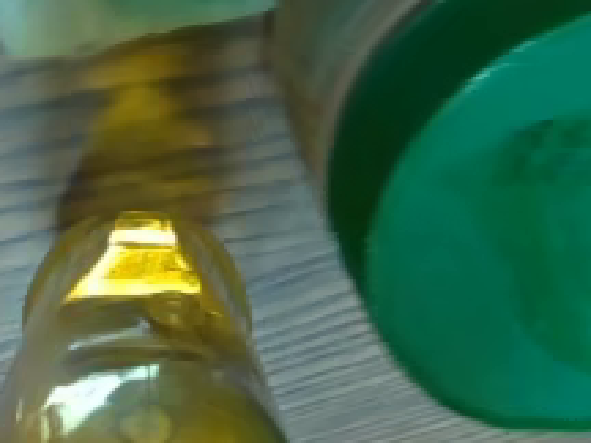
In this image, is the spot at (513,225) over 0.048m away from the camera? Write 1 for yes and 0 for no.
1
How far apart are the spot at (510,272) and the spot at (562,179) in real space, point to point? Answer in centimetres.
Around 1.4cm.
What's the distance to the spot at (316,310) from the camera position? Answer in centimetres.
Around 22.5cm.
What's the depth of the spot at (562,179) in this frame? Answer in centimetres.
Around 11.7cm.
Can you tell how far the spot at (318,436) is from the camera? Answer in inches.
Around 9.7in.
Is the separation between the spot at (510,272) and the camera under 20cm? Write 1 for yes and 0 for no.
1
